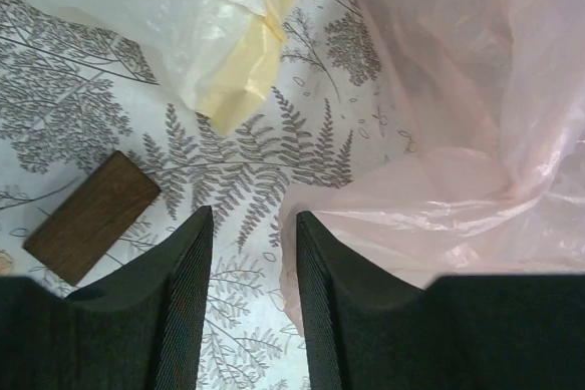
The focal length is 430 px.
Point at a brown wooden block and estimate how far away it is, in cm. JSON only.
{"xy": [93, 230], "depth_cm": 19.9}
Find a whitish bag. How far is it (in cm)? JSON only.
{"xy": [240, 76], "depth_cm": 19.5}
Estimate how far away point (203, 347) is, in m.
0.234
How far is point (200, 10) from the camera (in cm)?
17.1
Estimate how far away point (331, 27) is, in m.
0.285
